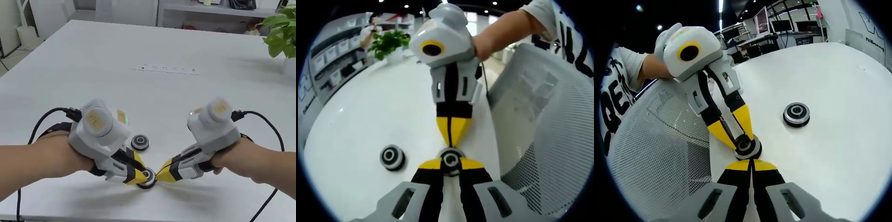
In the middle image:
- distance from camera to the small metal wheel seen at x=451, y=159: 0.12 m
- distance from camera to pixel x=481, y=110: 0.22 m
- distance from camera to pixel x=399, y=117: 0.20 m
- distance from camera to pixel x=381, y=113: 0.22 m
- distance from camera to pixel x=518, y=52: 0.16 m
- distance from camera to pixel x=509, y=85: 0.20 m
